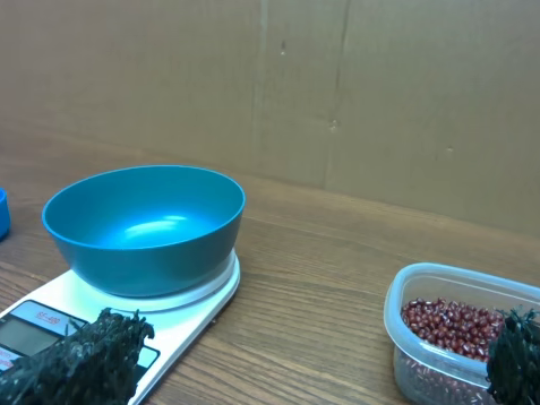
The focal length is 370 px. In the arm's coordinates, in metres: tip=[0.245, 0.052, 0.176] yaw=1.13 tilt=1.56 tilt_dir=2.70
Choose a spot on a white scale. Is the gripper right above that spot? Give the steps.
White scale: at (30, 330)
Where the gripper would land: below the image
Error right in the image ~ -0.213 m
Error up in the image ~ 0.144 m
Image right, in the arm's axes = (cos(yaw), sin(yaw)) = (cos(1.13), sin(1.13)) = (0.427, 0.904)
Image up, in the arm's axes = (-sin(yaw), cos(yaw)) = (-0.904, 0.427)
Move = error right * image right + error up * image up = -0.213 * (0.427, 0.904) + 0.144 * (-0.904, 0.427) = (-0.221, -0.131) m
Goal = tip + move = (0.245, 0.052) + (-0.221, -0.131) = (0.024, -0.079) m
Distance to move = sqrt((-0.221)**2 + (-0.131)**2) = 0.257 m
Lined up (within 0.02 m)? 0.257 >= 0.02, so no
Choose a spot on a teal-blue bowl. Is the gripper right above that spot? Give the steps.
Teal-blue bowl: at (146, 227)
Where the gripper would land: below the image
Error right in the image ~ -0.173 m
Error up in the image ~ 0.270 m
Image right, in the arm's axes = (cos(yaw), sin(yaw)) = (cos(1.13), sin(1.13)) = (0.427, 0.904)
Image up, in the arm's axes = (-sin(yaw), cos(yaw)) = (-0.904, 0.427)
Move = error right * image right + error up * image up = -0.173 * (0.427, 0.904) + 0.270 * (-0.904, 0.427) = (-0.318, -0.041) m
Goal = tip + move = (0.245, 0.052) + (-0.318, -0.041) = (-0.073, 0.011) m
Distance to move = sqrt((-0.318)**2 + (-0.041)**2) = 0.321 m
Lined up (within 0.02 m)? 0.321 >= 0.02, so no
